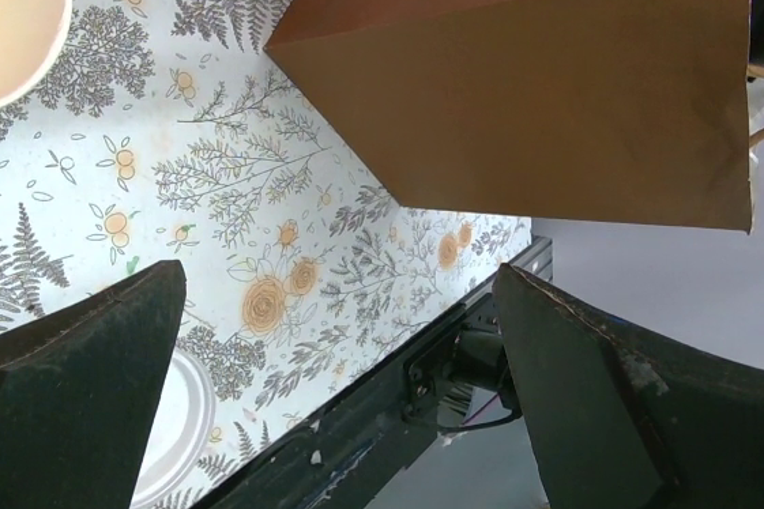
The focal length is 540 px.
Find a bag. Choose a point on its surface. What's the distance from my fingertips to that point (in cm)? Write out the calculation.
Where the fingertips would meet: at (339, 275), depth ≈ 14.9 cm
Bag: at (526, 45), depth ≈ 27.1 cm
Forward = object depth − fingertip depth = 27.1 − 14.9 = 12.2 cm
Right of the fingertips ≈ 9.4 cm
Down from the fingertips ≈ -10.2 cm
Distance = √(forward² + right² + down²) = √(12.2² + 9.4² + (-10.2)²) = 18.5 cm
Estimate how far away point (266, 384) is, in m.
0.392
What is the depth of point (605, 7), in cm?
23.4
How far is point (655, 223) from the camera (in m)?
0.345
